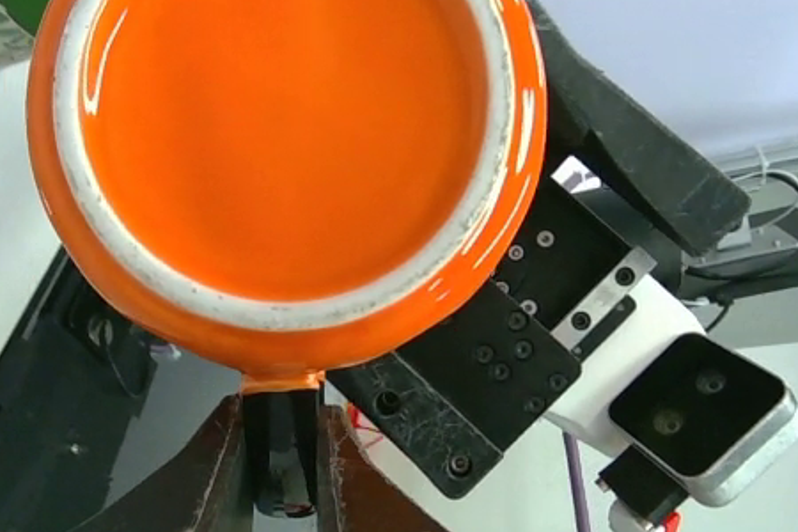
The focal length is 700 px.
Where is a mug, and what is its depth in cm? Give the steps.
Pixel: (286, 96)
Endpoints: (31, 146), (543, 146)
Span in the image = 543 - 31 = 512 px
Real span ≈ 7.9 cm
Distance = focal length * real span / span in the image = 700 * 7.9 / 512 = 10.8 cm
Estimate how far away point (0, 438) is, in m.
0.500
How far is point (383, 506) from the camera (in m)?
0.089
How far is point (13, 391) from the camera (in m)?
0.517
